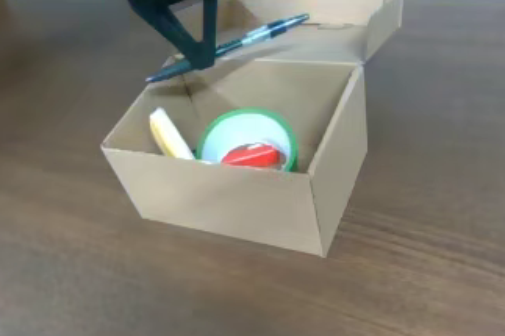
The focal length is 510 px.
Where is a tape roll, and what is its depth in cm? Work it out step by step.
Pixel: (250, 125)
Edges: (206, 131), (296, 142)
Span in pixels = √((296 − 206)² + (142 − 131)²) = 91 px
True span ≈ 8.3 cm
Depth = focal length × true span ÷ span in pixels = 510 × 8.3 ÷ 91 = 46.5 cm
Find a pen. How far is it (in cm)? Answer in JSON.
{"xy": [275, 27], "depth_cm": 51.3}
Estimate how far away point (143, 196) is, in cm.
48.0
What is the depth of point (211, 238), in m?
0.472
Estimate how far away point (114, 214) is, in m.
0.524
